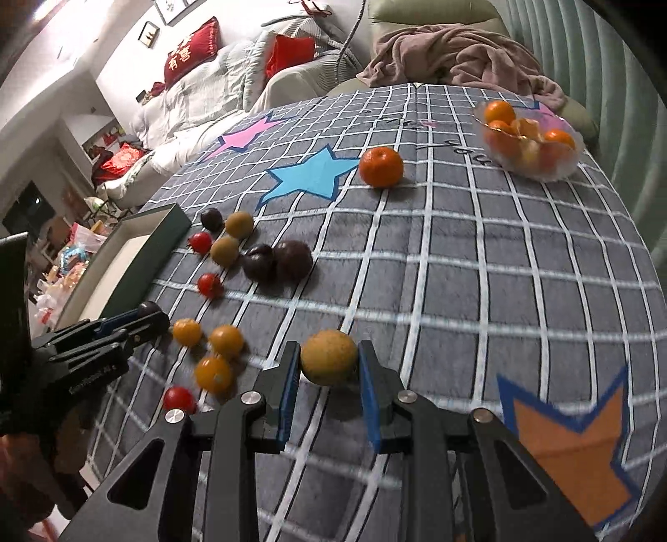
Input: What's the range from the camera to pixel (189, 125)?
1. 80.1 cm
2. 156.0 cm
3. 41.1 cm
Output: 2
Input: Can you estimate how far pixel (171, 126) is from pixel (454, 96)?
1. 235.4 cm
2. 108.1 cm
Output: 1
Input: Estimate how far from the lens the tan fruit near (329, 357) is.
1. 6.5 cm
2. 2.5 cm
3. 10.6 cm
4. 4.0 cm
Output: 3
Input: Am I right that pixel (454, 96) is closer to the camera than pixel (171, 126), or not?
1. No
2. Yes
Output: 2
Input: Estimate the true distance between the tan fruit near (329, 357) and pixel (479, 166).
1. 38.2 cm
2. 22.7 cm
3. 13.5 cm
4. 8.1 cm
Output: 2
